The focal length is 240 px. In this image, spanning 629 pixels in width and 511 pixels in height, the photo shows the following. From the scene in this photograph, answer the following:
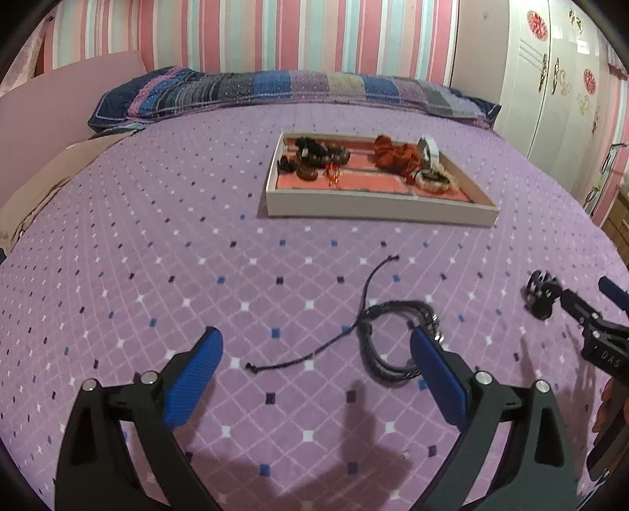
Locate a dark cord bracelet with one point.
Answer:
(388,334)

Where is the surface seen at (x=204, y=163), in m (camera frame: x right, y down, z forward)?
(-0.211, -0.180, 0.405)

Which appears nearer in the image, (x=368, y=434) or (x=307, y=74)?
(x=368, y=434)

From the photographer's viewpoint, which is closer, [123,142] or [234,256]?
[234,256]

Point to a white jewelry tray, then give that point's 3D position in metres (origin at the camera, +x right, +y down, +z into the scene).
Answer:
(377, 206), at (0.073, -0.060, 0.273)

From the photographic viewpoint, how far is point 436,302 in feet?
0.644

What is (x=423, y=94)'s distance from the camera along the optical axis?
35.91 inches

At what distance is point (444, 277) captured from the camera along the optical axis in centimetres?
22.0

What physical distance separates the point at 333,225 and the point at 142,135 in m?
0.874

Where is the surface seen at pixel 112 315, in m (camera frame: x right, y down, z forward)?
(-0.191, 0.054, 0.164)

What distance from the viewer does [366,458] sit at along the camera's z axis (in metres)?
0.109

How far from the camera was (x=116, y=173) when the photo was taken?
16.04 inches

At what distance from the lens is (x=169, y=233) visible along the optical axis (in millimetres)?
254

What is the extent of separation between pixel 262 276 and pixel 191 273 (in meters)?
0.072

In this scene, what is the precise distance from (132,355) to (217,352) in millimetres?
111

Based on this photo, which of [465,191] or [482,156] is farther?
[482,156]

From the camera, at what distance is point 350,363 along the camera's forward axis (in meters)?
0.159

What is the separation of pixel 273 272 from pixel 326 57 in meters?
1.664

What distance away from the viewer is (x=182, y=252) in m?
0.231
